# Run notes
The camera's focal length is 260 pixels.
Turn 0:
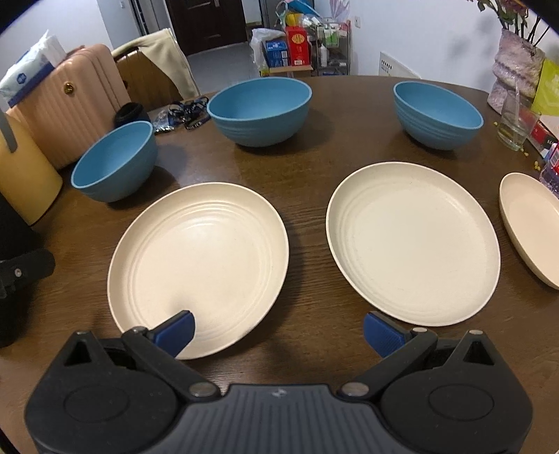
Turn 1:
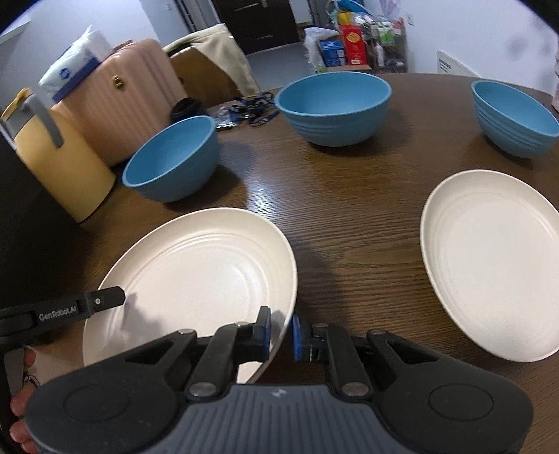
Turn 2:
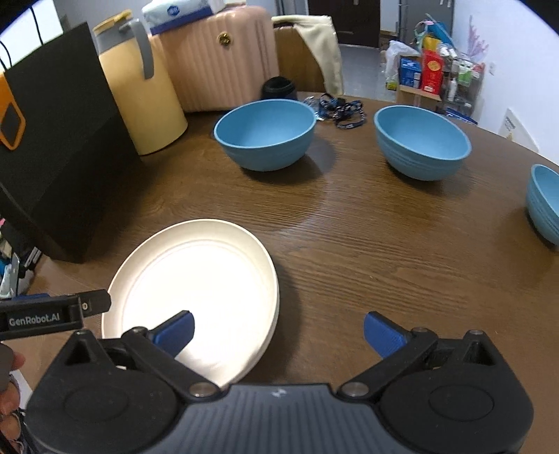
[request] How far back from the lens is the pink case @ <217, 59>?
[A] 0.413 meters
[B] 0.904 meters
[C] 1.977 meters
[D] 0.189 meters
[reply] [A]
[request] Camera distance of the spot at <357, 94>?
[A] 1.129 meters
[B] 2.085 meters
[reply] [B]
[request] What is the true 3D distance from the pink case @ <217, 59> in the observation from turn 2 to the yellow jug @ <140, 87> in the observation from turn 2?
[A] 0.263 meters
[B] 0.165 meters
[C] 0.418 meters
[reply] [B]
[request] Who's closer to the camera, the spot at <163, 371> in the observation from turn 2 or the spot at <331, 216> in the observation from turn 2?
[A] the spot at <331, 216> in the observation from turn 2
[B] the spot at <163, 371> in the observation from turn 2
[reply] [B]
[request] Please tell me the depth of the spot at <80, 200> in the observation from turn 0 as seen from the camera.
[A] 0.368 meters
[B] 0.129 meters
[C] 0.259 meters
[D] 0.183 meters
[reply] [A]
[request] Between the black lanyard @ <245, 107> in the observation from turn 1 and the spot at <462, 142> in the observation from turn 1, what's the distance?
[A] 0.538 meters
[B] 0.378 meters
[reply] [B]
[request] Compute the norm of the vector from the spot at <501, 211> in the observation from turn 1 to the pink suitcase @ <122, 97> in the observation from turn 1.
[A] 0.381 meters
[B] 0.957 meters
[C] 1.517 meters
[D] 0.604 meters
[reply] [D]
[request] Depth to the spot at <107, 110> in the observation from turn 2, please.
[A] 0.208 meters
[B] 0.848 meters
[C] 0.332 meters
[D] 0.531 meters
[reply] [C]
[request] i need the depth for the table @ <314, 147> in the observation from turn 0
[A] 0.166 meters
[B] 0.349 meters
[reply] [B]
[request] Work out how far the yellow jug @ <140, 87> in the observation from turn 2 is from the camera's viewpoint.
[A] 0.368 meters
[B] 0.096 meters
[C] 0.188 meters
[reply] [A]
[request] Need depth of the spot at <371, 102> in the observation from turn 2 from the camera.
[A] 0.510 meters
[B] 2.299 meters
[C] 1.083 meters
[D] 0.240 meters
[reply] [A]
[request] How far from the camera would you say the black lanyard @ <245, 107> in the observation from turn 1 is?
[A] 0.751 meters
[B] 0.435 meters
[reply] [B]
